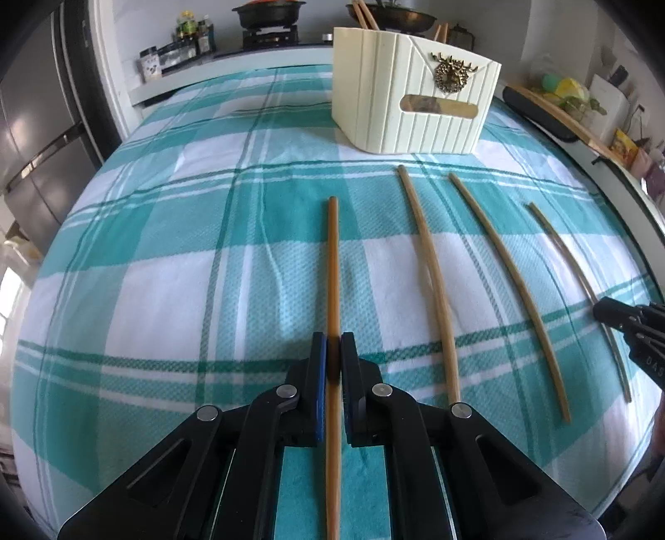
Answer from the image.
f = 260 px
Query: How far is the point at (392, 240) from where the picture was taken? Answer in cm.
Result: about 16.5 cm
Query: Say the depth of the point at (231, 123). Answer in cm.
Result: about 27.7 cm
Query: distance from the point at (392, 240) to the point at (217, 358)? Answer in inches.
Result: about 5.1 in
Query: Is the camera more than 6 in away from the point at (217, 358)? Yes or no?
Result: no
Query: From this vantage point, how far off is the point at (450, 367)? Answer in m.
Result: about 0.114 m
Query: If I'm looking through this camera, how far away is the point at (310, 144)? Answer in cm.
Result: about 23.6 cm
